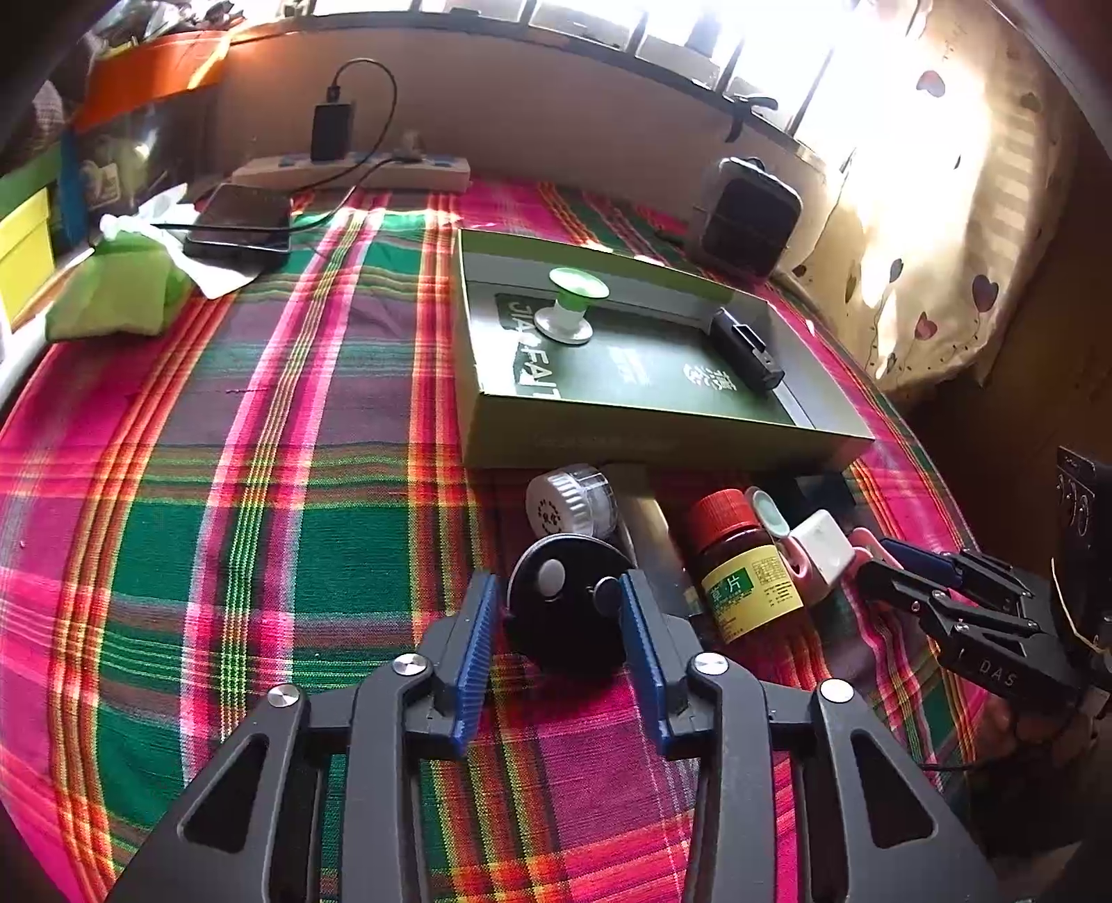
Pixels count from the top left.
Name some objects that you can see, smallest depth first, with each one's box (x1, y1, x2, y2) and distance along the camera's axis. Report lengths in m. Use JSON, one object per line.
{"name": "black round disc", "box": [505, 534, 632, 677], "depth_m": 0.114}
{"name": "white capped plastic container", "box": [525, 464, 618, 538], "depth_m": 0.129}
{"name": "brown medicine bottle", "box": [687, 488, 803, 644], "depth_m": 0.129}
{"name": "black smartphone", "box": [183, 183, 291, 269], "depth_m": 0.206}
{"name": "green cardboard box", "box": [452, 230, 872, 472], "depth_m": 0.222}
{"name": "green and white knob", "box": [534, 267, 610, 345], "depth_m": 0.222}
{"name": "white power strip", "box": [230, 152, 471, 192], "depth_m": 0.281}
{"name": "black speaker", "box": [685, 158, 802, 281], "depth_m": 0.367}

